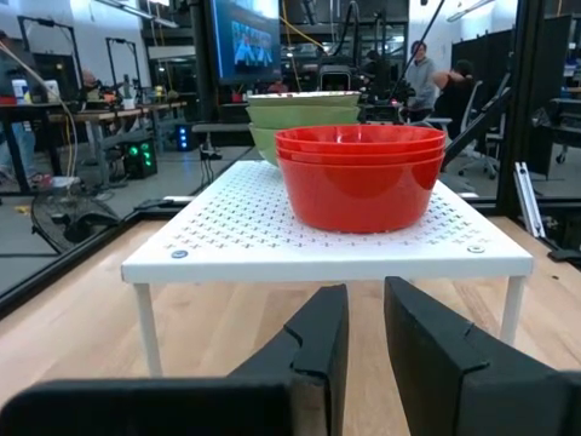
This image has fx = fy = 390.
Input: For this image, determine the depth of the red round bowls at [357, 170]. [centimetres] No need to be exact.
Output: 24
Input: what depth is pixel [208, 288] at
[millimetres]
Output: 525
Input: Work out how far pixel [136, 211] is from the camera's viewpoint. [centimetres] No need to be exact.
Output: 81
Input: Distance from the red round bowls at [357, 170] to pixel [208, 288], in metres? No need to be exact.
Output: 0.35
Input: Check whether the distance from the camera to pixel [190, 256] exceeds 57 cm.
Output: No.
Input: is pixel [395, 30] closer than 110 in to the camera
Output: No.
